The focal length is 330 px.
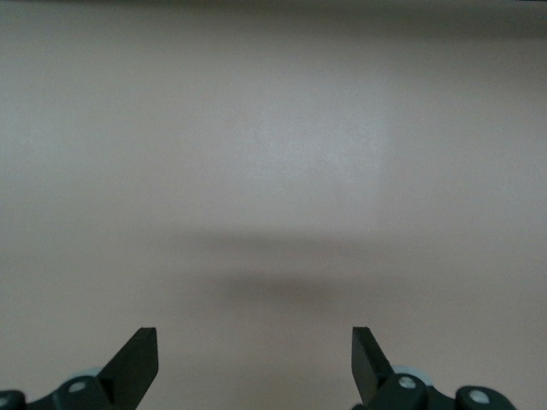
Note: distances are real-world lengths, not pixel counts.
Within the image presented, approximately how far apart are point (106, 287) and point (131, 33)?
1.337 feet

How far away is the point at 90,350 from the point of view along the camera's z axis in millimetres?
550

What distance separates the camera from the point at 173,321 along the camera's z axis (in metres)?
0.54

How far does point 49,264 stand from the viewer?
546 millimetres

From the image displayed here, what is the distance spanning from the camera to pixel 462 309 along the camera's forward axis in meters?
0.52

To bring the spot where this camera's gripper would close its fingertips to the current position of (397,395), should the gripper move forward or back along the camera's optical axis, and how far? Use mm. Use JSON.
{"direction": "back", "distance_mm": 67}

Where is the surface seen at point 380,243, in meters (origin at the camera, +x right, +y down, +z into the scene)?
(0.163, 0.053, 0.515)

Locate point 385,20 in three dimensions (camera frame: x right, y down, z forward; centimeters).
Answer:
(16.3, -28.2, 49.1)

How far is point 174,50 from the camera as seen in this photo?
510 millimetres

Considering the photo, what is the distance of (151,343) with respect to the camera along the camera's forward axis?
145mm

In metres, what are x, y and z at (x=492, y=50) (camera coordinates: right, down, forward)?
(0.320, -0.234, 0.486)

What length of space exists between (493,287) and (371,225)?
214 millimetres

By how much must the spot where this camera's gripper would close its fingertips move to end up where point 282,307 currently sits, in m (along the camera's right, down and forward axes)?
(0.020, 0.097, 0.367)

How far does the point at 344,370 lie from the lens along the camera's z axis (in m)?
0.53

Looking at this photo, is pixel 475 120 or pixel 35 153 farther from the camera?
pixel 35 153

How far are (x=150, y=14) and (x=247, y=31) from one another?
0.502ft

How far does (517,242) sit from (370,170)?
0.824 feet

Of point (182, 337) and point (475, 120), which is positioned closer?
point (475, 120)

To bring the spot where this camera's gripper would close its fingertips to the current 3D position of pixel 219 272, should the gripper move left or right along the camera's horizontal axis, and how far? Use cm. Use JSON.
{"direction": "left", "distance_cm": 8.1}

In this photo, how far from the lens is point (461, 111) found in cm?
49.4

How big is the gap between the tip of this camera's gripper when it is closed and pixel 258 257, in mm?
363

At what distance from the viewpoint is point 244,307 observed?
0.53m

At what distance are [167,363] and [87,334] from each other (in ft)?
0.47

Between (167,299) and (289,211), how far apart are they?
245 millimetres
